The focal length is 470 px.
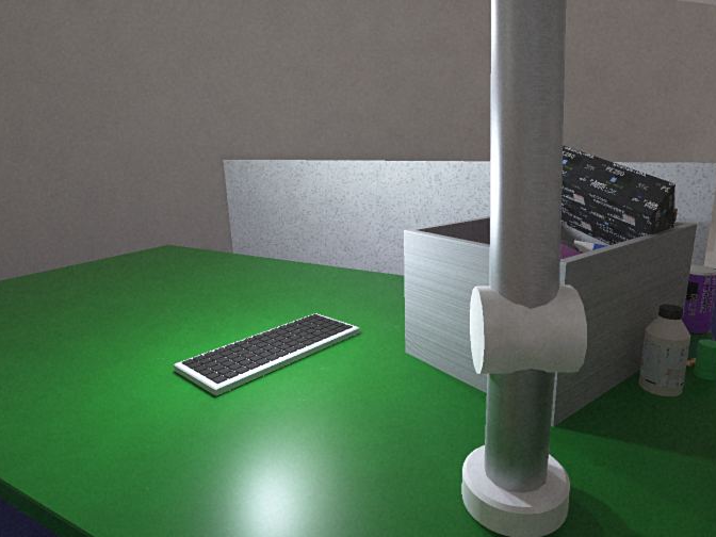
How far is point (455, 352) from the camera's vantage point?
720 millimetres

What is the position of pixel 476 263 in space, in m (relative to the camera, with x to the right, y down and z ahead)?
(0.168, -0.007, 0.651)

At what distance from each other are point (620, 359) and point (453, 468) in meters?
0.331

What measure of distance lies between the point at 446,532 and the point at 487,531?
0.039 m

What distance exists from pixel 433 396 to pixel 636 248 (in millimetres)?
360

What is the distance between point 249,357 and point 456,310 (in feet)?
1.164

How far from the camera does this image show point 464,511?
46.4 cm

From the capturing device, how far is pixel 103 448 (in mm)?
615

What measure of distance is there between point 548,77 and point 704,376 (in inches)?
22.96

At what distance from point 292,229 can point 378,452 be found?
4.682 feet

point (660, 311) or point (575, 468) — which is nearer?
point (575, 468)

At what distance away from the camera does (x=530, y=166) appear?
38.0 cm

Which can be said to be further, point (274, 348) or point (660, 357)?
point (274, 348)

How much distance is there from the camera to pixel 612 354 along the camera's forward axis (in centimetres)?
65.0

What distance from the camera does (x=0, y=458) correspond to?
0.609 metres

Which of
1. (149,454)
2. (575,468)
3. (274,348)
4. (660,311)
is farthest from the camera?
(274,348)

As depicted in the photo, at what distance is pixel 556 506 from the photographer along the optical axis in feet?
1.378

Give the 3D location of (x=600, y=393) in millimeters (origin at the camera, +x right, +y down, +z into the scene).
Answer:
(352, 182, 651)

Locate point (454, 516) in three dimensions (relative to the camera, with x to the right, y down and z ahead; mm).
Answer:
(96, 246, 460)

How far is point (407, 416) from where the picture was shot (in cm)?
63.6

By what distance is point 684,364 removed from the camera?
629 mm

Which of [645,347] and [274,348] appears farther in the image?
[274,348]

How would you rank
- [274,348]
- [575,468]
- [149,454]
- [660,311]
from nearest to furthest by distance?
[575,468] → [149,454] → [660,311] → [274,348]
